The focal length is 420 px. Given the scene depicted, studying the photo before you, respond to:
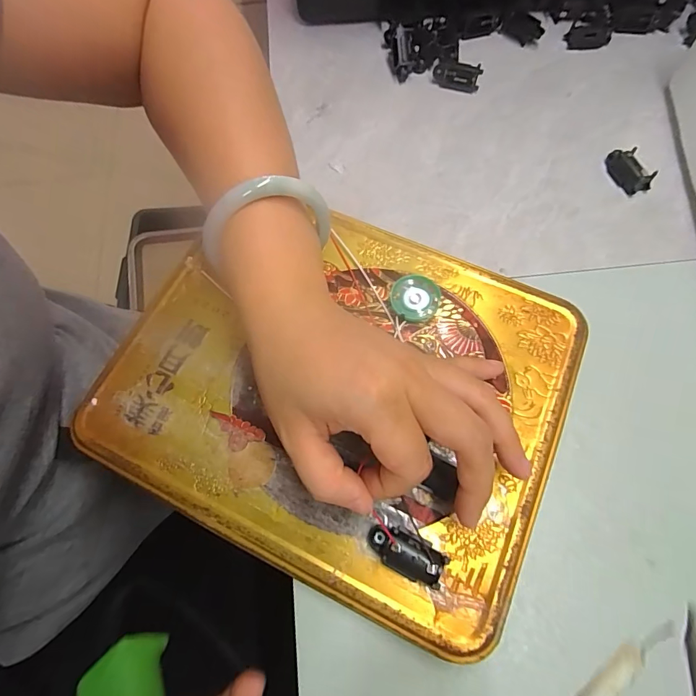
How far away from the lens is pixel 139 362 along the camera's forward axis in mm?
239

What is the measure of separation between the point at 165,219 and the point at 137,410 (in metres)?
0.793

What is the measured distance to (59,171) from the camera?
150.2cm

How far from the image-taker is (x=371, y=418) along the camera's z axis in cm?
16.1

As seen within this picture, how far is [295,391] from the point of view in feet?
0.567

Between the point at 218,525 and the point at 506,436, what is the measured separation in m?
0.142

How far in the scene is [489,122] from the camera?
1.038ft

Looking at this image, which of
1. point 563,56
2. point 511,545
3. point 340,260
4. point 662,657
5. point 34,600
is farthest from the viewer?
point 563,56

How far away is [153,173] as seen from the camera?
1.542 metres

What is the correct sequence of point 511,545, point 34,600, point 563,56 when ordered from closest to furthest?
1. point 511,545
2. point 34,600
3. point 563,56

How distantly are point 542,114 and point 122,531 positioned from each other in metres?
0.450

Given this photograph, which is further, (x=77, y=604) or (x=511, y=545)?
(x=77, y=604)

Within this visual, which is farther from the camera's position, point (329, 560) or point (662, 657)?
point (329, 560)

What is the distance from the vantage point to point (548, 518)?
0.219m

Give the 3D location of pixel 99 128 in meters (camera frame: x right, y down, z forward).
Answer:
(-0.826, -0.729, 1.405)

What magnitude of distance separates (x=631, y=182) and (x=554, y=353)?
0.149 metres

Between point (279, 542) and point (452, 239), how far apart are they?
0.206 m

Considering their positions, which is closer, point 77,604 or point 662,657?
point 662,657

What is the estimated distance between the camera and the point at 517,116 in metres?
0.316

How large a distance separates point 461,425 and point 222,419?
12.7 cm

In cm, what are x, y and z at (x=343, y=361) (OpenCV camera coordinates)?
(-0.2, 0.6, 17.0)

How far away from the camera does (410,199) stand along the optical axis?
0.289 meters

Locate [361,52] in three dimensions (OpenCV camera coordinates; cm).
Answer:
(1.1, -24.6, 35.3)
